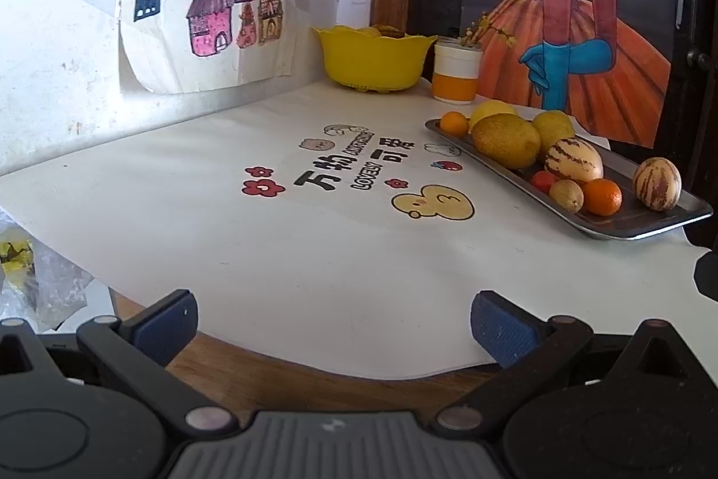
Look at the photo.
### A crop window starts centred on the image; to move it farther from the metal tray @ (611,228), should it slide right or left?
left

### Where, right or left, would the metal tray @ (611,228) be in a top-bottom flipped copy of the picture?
right

